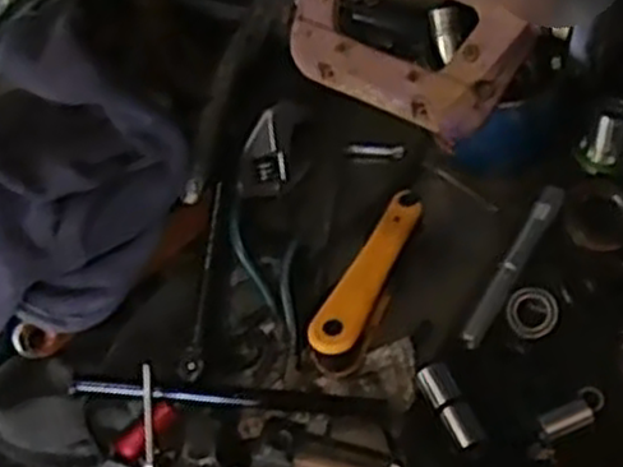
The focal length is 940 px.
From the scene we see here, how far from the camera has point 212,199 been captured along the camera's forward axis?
0.618 m

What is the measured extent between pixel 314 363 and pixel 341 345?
0.034 meters

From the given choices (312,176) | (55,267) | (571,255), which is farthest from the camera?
(312,176)

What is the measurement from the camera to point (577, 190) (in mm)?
644

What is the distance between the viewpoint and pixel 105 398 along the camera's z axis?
0.565 meters

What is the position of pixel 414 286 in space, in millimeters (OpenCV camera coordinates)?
(70, 36, 635)

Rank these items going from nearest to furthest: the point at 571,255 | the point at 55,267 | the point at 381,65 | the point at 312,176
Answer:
the point at 381,65
the point at 55,267
the point at 571,255
the point at 312,176

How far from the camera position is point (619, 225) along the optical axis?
626 mm

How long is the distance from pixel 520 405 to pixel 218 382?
0.185m

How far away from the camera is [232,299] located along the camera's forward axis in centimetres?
60.1

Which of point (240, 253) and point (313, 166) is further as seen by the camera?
point (313, 166)

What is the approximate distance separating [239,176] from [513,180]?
0.191 metres

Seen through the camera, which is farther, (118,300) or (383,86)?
(118,300)

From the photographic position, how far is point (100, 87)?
0.561 m

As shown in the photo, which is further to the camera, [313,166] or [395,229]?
[313,166]

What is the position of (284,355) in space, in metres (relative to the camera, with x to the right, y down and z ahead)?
(-0.016, 0.075, 0.596)

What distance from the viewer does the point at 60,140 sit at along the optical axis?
1.877 ft

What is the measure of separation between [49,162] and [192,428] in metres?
0.173

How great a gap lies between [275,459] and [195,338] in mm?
107

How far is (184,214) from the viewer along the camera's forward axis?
61.9cm

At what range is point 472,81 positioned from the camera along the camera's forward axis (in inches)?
12.56

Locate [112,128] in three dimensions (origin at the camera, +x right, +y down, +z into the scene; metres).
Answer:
(-0.118, -0.064, 0.582)

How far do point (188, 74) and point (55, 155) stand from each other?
163 mm
